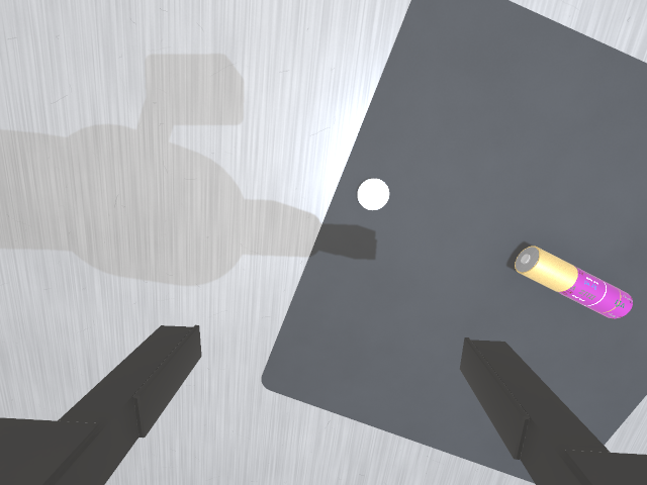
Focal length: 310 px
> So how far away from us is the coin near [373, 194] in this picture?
Its depth is about 18.7 centimetres.
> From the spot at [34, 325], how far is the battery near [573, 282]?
roughly 35.6 centimetres
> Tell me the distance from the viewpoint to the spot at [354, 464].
Its depth is about 24.8 centimetres.
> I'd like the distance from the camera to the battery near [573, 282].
It's 17.9 centimetres away.
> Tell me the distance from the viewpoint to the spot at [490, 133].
Approximately 17.7 centimetres.
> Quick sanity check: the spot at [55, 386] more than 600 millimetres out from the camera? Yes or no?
no
